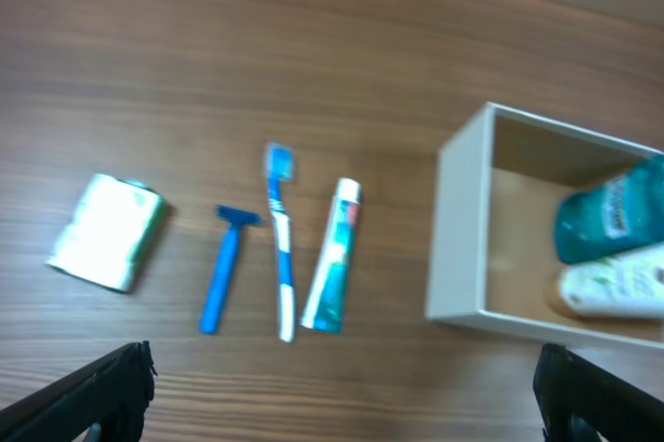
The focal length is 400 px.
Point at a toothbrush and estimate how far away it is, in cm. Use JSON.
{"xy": [278, 152], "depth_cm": 39.5}
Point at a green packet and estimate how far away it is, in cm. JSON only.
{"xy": [103, 241], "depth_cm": 32.4}
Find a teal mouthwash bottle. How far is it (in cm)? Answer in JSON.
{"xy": [636, 213], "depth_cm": 34.3}
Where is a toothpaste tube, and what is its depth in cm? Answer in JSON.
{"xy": [322, 318], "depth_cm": 36.2}
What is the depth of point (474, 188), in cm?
34.1
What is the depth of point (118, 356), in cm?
8.3
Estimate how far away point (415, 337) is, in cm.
38.4
